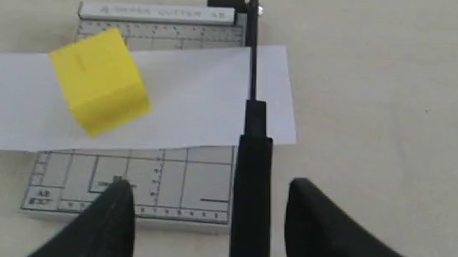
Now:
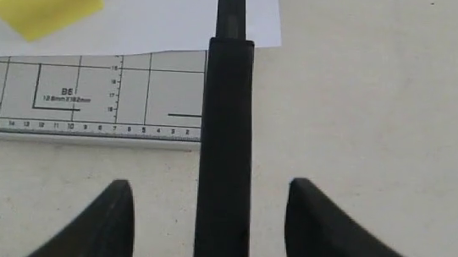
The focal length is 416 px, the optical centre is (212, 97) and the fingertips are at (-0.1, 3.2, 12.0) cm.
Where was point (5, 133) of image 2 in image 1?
[64, 213]
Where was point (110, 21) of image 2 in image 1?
[156, 122]
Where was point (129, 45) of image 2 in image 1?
[170, 141]
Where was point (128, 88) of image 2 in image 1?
[168, 176]
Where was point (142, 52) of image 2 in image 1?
[181, 147]
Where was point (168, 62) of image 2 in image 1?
[202, 155]
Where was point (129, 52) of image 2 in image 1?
[170, 147]
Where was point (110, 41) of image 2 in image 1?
[156, 137]
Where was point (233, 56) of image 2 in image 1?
[257, 149]
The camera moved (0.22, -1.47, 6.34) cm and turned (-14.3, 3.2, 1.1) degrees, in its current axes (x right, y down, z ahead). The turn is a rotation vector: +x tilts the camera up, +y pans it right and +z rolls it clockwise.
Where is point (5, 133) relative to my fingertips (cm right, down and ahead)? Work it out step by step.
In image 1: (64, 213)
Lens distortion: small
With the camera's turn undone = (64, 213) rotated by (14.3, -3.2, -1.1) degrees = (45, 111)
Parallax in x = 45 - 5 = 40 px
Pixels from centre = 45 - 212 = -167 px
Depth = (focal length * move right - pixels from centre * move ahead) / parallax = (416 * 0.22 - (-167) * 6.34) / 40 = (91.52 - (-1058.78)) / 40 = 1150.3 / 40 = 28.8 cm
Right of the camera = (x - centre x) * depth / focal length = (5 - 212) * 28.8 / 416 = -14.3 cm
Down from the camera = (y - centre y) * depth / focal length = (133 - 97) * 28.8 / 416 = 2.5 cm
From the fingertips = (right, down, depth) - fingertips = (-14.3, 2.5, 28.8) - (-0.1, 3.2, 12.0) = (-14.2, -0.7, 16.8) cm
Is that point where the fingertips would close? no
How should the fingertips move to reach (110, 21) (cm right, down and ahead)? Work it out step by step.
In image 1: (156, 122)
Lens distortion: small
With the camera's turn undone = (156, 122) rotated by (14.3, -3.2, -1.1) degrees = (130, 18)
Parallax in x = 130 - 110 = 20 px
Pixels from centre = 130 - 212 = -82 px
Depth = (focal length * move right - pixels from centre * move ahead) / parallax = (416 * 0.22 - (-82) * 6.34) / 20 = (91.52 - (-519.88)) / 20 = 611.4 / 20 = 30.6 cm
Right of the camera = (x - centre x) * depth / focal length = (110 - 212) * 30.6 / 416 = -7.5 cm
Down from the camera = (y - centre y) * depth / focal length = (21 - 97) * 30.6 / 416 = -5.6 cm
From the fingertips = (right, down, depth) - fingertips = (-7.5, -5.6, 30.6) - (-0.1, 3.2, 12.0) = (-7.4, -8.8, 18.6) cm
Is that point where the fingertips would close? no
